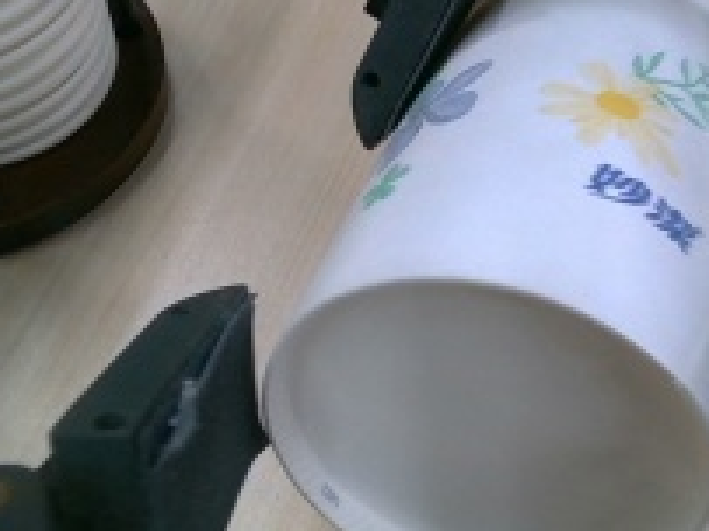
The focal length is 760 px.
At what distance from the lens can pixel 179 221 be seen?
19.8 centimetres

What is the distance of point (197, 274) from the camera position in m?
0.19

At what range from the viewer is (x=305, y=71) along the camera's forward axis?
0.750 ft

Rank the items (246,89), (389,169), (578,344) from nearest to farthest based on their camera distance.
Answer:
(578,344), (389,169), (246,89)

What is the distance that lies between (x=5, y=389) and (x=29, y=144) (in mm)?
57

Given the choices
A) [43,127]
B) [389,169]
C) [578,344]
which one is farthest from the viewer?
[43,127]

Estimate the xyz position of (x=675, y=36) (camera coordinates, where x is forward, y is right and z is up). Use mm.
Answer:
(109, 48, 34)

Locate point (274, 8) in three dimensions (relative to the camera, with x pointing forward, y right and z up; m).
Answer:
(0.240, -0.024, 0.080)

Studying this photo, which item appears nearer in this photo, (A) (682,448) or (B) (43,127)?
(A) (682,448)

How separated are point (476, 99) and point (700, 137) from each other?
0.086ft

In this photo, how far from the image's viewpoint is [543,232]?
6.5 cm

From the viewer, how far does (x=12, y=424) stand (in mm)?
168

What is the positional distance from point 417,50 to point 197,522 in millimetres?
66

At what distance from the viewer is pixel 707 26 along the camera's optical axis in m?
0.11

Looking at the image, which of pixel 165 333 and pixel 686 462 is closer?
pixel 686 462

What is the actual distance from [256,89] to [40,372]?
98mm

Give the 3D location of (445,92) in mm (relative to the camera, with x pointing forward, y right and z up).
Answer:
(95, 12, 22)

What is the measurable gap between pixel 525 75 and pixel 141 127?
0.445 feet

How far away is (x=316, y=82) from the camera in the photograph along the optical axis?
0.23 m

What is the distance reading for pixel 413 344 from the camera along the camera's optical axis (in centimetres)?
6.9

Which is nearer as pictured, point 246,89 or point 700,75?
point 700,75

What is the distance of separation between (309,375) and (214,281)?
11.8 centimetres

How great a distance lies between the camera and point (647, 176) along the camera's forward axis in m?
0.07
